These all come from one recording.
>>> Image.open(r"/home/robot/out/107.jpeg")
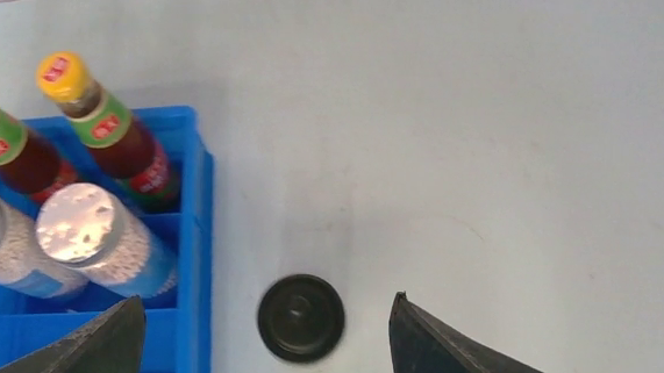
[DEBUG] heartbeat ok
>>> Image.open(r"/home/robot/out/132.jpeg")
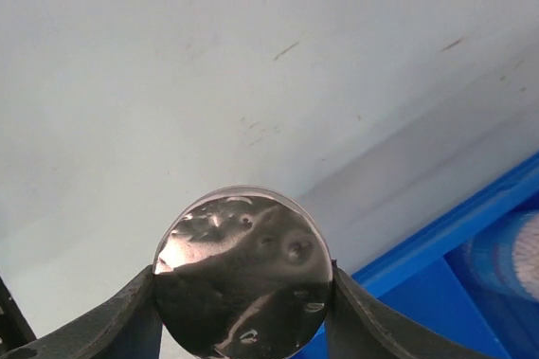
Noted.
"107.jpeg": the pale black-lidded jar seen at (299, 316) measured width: 6 cm
